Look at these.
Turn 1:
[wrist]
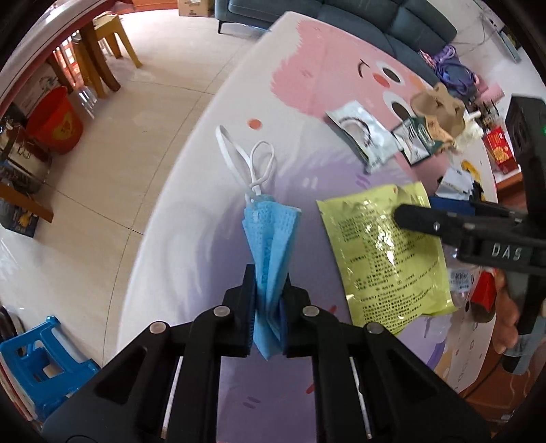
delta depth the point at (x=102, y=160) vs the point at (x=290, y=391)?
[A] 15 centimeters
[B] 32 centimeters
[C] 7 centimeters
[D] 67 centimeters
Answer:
D
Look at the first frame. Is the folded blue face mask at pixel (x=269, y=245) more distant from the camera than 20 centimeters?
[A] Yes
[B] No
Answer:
B
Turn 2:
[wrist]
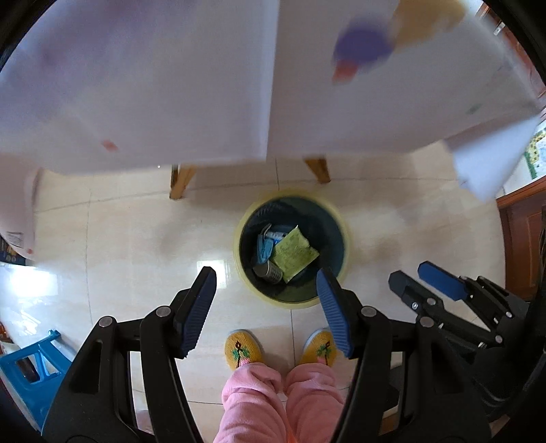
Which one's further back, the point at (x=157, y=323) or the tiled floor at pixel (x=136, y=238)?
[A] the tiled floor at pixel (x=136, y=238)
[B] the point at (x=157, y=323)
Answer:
A
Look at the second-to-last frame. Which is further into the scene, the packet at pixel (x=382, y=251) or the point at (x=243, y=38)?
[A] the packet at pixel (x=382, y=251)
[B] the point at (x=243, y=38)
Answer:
B
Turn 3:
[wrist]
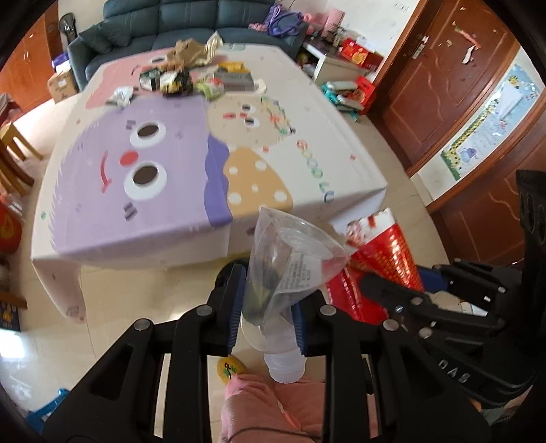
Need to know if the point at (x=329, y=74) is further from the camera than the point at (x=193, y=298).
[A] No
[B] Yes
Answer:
B
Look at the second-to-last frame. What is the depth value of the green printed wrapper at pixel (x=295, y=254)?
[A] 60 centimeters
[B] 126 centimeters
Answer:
A
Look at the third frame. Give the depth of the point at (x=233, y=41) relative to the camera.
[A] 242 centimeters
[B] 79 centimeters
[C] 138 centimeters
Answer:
C
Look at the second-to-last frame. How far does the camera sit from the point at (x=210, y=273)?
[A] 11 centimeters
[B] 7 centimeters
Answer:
A
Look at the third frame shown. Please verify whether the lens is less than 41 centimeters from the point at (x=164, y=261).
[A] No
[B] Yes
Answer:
B
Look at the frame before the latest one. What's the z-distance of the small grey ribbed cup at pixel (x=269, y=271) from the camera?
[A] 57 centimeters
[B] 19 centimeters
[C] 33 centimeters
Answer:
A
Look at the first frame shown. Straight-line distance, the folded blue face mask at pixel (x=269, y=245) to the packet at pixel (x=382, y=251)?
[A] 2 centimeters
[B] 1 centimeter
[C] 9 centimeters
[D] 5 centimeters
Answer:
C
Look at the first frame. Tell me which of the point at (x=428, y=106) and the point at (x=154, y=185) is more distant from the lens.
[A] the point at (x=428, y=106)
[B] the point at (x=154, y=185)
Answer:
B
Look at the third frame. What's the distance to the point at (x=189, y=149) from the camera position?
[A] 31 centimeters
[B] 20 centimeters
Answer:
A
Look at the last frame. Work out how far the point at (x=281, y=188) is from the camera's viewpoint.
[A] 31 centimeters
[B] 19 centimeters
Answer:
A
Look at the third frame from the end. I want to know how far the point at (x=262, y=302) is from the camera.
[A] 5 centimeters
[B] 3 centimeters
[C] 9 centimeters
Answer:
C
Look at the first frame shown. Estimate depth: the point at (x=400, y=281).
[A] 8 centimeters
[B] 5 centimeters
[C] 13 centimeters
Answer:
C
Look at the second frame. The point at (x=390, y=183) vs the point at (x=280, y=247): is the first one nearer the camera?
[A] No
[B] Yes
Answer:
A
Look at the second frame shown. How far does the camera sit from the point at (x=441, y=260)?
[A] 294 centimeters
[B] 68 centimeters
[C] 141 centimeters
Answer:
B
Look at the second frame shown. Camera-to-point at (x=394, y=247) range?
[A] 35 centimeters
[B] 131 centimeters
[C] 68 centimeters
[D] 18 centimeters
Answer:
C
